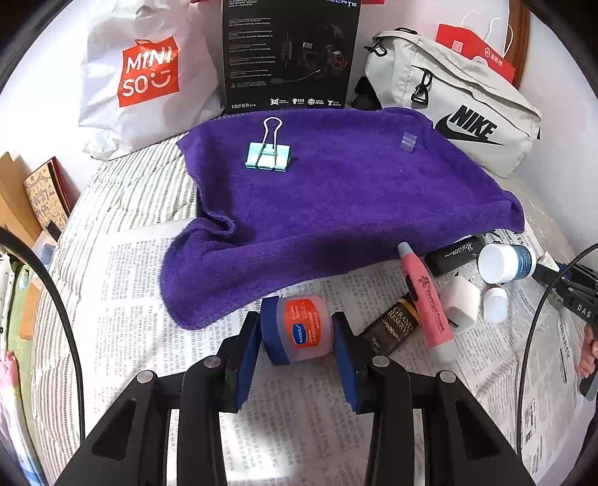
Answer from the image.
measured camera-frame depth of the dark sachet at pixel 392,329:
125 mm
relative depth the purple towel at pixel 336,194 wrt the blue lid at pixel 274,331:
93 mm
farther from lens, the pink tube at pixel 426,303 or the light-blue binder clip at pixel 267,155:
the light-blue binder clip
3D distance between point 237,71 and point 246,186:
234 mm
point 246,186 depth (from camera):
199 mm
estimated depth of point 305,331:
104 mm
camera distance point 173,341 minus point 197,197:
-25 mm
